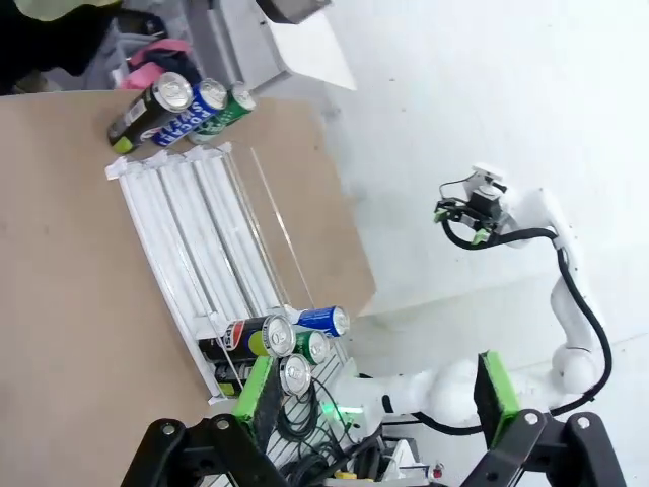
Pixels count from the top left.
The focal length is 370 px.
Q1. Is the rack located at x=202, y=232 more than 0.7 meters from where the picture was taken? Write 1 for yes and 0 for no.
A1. 0

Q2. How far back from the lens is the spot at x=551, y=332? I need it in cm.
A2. approximately 168.1 centimeters

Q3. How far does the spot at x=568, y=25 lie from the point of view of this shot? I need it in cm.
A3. approximately 128.3 centimeters

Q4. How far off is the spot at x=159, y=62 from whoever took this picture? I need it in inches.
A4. approximately 57.4 inches

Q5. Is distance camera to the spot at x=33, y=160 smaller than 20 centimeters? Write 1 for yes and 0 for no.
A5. 0

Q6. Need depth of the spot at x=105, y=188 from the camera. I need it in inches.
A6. approximately 16.9 inches

